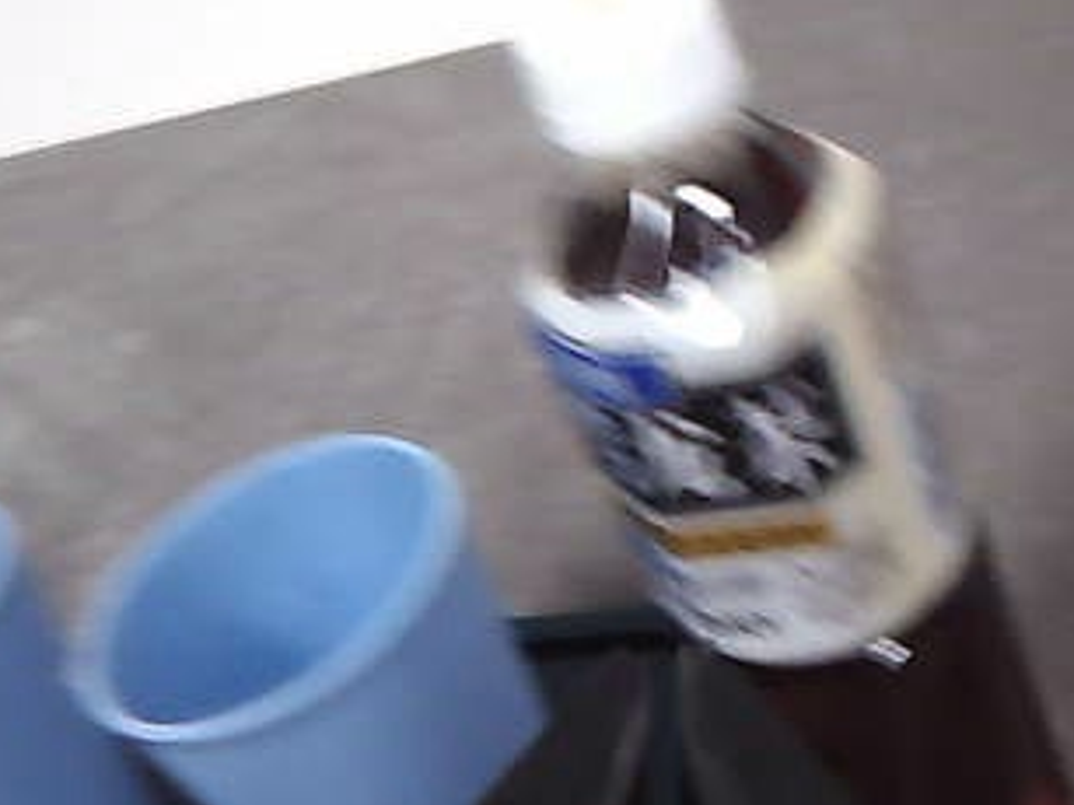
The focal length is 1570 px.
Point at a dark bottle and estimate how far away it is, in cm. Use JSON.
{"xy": [708, 292], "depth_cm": 22.3}
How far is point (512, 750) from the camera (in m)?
0.341
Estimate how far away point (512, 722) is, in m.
0.342
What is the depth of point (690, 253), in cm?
22.4
